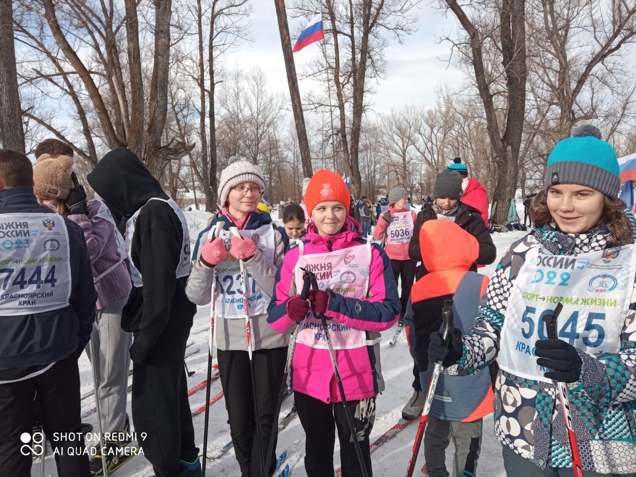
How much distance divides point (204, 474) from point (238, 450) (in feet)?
0.82

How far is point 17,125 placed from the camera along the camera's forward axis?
21.5ft

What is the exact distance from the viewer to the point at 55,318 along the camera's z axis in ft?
7.86

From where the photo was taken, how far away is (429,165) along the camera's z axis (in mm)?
53469

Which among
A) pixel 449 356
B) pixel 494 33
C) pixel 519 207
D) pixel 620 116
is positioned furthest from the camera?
pixel 519 207

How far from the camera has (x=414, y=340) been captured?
2.80 metres

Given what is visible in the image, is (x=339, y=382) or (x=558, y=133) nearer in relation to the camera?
(x=339, y=382)

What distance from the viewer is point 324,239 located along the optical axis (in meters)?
2.39

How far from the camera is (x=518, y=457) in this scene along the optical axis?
1635 millimetres

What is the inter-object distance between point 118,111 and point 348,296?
16.0 meters

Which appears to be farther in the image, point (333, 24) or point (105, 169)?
point (333, 24)

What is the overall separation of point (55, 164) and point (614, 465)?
3765 millimetres

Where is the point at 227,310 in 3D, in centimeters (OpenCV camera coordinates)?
(-63, 50, 275)

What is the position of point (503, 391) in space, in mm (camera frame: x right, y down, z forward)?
(793, 653, 1694)

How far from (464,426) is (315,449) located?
950mm

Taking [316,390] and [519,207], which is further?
[519,207]

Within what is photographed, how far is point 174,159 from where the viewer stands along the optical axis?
339 inches

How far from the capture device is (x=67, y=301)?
248cm

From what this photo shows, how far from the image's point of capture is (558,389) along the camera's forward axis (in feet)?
5.00

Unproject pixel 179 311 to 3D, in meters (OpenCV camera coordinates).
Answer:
(-0.90, 0.47, 2.57)

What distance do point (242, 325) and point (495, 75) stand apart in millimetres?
17148

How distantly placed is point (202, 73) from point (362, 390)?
78.2 feet

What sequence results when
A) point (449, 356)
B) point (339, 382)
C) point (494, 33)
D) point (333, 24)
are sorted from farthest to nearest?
point (333, 24)
point (494, 33)
point (339, 382)
point (449, 356)
